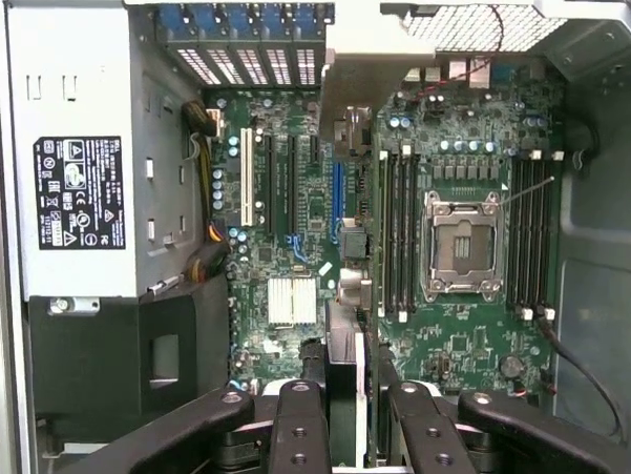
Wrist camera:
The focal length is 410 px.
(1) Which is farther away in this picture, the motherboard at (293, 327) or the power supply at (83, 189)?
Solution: the motherboard
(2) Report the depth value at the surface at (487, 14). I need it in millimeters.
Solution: approximately 266 millimeters
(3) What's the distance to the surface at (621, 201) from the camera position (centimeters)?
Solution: approximately 30.7 centimeters
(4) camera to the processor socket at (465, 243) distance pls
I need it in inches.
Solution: approximately 14.9 inches
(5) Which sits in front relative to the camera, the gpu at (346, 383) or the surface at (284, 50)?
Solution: the gpu at (346, 383)
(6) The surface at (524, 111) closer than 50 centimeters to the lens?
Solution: yes
